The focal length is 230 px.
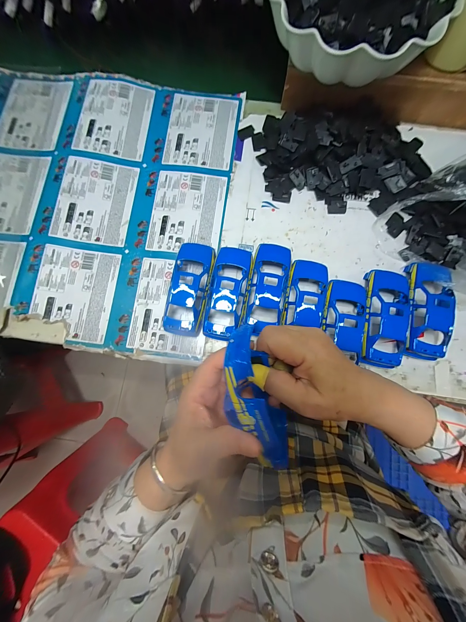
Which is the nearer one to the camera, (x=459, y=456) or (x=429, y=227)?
(x=459, y=456)

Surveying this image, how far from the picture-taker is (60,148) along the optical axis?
36.0 cm

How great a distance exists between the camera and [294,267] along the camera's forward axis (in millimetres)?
311

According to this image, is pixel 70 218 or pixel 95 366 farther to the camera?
pixel 95 366

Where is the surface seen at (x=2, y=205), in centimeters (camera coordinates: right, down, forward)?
(-36.3, -16.5, 35.6)

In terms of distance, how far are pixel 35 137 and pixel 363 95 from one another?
524 mm

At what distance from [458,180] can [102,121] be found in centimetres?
53.7

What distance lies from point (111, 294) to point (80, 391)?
0.90 metres

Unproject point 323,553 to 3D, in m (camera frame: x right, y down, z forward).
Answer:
(0.065, 0.174, 0.162)

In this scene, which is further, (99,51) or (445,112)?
(99,51)

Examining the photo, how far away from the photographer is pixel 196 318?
29.7 cm

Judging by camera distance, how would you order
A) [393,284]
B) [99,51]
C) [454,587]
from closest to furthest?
[454,587]
[393,284]
[99,51]

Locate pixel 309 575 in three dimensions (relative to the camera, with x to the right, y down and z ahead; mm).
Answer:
(52, 178, 152)

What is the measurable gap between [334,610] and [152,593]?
4.92 inches

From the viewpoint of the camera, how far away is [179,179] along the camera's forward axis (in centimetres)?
35.7

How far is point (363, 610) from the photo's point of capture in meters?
0.13

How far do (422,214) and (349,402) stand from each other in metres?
0.32

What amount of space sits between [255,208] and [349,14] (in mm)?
238

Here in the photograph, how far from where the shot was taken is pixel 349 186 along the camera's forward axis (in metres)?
0.34

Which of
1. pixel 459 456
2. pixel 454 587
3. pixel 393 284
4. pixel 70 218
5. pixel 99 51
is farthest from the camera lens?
pixel 99 51

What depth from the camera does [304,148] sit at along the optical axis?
0.33m

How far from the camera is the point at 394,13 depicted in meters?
0.26

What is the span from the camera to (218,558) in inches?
6.81
